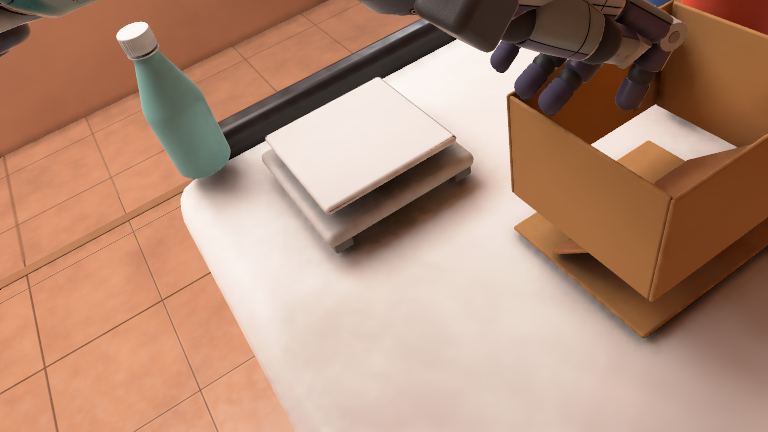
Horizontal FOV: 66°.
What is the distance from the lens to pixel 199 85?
2412 millimetres

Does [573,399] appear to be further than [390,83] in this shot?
No

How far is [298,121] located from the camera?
0.555m

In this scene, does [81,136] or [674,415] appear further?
[81,136]

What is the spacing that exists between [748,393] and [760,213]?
111 millimetres

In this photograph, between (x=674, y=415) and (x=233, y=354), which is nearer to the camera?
(x=674, y=415)

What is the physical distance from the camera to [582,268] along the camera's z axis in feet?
1.416

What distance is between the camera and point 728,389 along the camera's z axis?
362 millimetres

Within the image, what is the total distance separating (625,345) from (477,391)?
104 millimetres

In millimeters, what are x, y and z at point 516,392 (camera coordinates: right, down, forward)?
(87, 116, 387)

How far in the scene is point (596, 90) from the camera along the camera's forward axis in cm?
42.3

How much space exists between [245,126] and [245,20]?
2.110 m

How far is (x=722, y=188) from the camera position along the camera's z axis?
1.036ft

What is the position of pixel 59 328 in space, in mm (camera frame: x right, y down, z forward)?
(-915, 317, 1658)

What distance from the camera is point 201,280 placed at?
1676 millimetres

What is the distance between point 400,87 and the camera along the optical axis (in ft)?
2.122

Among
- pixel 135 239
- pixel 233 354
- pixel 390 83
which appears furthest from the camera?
pixel 135 239

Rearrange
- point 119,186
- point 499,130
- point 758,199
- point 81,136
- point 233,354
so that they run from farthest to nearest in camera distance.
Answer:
point 81,136 → point 119,186 → point 233,354 → point 499,130 → point 758,199

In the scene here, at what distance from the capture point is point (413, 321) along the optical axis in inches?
17.32

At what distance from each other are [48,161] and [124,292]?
0.875 meters

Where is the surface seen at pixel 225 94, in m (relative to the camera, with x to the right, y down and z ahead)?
(-0.627, -0.480, 2.326)

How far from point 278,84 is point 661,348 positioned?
209.0 cm

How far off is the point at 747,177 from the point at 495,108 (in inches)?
11.50
